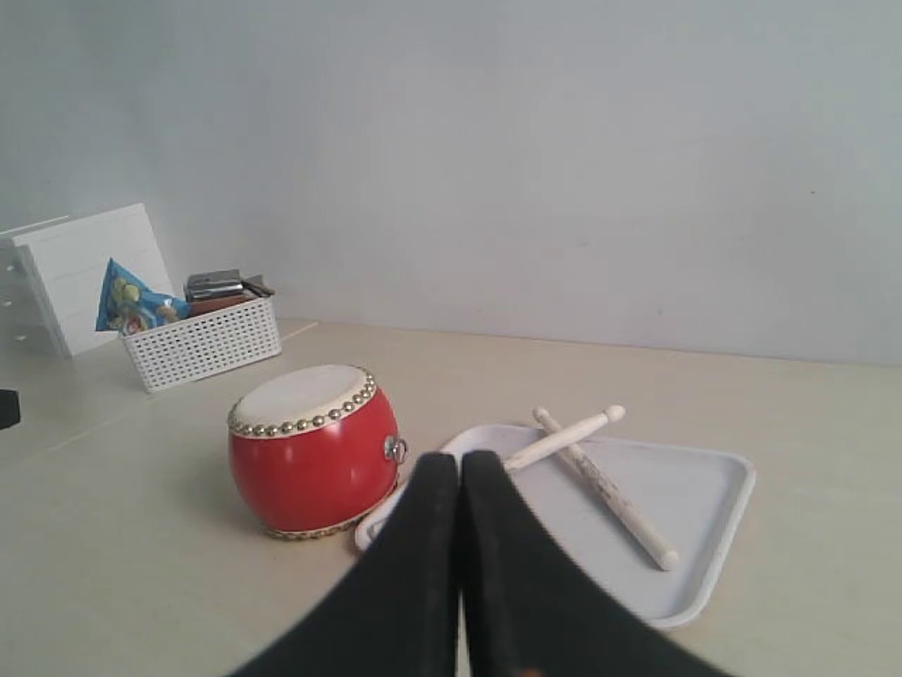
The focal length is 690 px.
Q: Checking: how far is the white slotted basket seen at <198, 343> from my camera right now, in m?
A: 0.973 m
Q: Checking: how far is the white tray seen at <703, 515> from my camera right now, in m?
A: 0.476 m
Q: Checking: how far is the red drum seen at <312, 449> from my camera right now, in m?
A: 0.523 m
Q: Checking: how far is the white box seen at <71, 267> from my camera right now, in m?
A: 1.272 m
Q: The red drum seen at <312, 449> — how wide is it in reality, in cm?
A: 13.4 cm
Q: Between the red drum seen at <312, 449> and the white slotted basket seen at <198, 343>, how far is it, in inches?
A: 20.3 in
